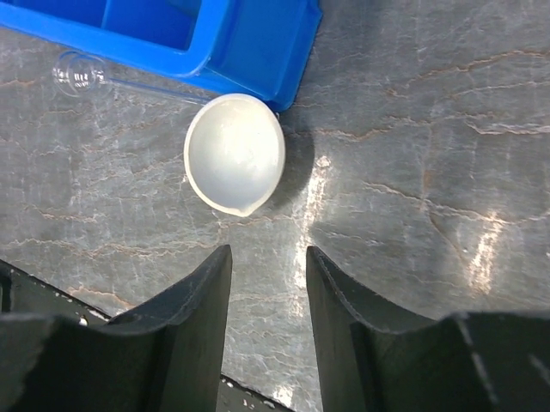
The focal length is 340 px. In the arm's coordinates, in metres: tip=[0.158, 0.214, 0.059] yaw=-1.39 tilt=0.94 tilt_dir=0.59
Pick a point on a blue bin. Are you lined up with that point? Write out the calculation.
Blue bin: pixel (222, 46)
Where the gripper would land if lowered vertically: (309, 240)
Gap right in the picture ≈ -0.001 m
Gap up in the picture ≈ 0.078 m
Picture right, in the arm's axes = (cos(yaw), sin(yaw)) = (cos(-1.39), sin(-1.39)) = (0.180, -0.984)
Picture up, in the arm's axes = (-sin(yaw), cos(yaw)) = (0.984, 0.180)
Move = gap right × picture right + gap up × picture up = -0.001 × (0.180, -0.984) + 0.078 × (0.984, 0.180) = (0.077, 0.015) m
Goal = tip + move = (0.158, 0.214) + (0.077, 0.015) = (0.235, 0.229) m
Length of the move = √(0.077² + 0.015²) = 0.078 m
Lined up (within 0.02 m)? 0.078 ≥ 0.02, so no
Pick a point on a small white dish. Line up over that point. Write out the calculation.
Small white dish: pixel (234, 149)
Where the gripper would land if lowered vertically: (309, 240)
Gap right in the picture ≈ -0.039 m
Gap up in the picture ≈ 0.052 m
Picture right, in the arm's axes = (cos(yaw), sin(yaw)) = (cos(-1.39), sin(-1.39)) = (0.180, -0.984)
Picture up, in the arm's axes = (-sin(yaw), cos(yaw)) = (0.984, 0.180)
Move = gap right × picture right + gap up × picture up = -0.039 × (0.180, -0.984) + 0.052 × (0.984, 0.180) = (0.044, 0.048) m
Goal = tip + move = (0.158, 0.214) + (0.044, 0.048) = (0.202, 0.262) m
Length of the move = √(0.044² + 0.048²) = 0.065 m
Already lined up (within 0.02 m)? 0.065 ≥ 0.02, so no
